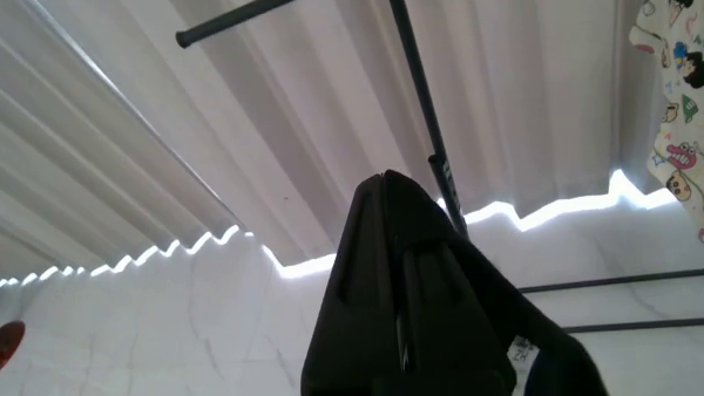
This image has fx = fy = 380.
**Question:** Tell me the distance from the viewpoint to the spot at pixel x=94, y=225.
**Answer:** 192 centimeters

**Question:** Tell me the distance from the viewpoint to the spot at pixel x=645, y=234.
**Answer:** 117 centimeters

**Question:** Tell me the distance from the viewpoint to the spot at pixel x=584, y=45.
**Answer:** 101 centimeters

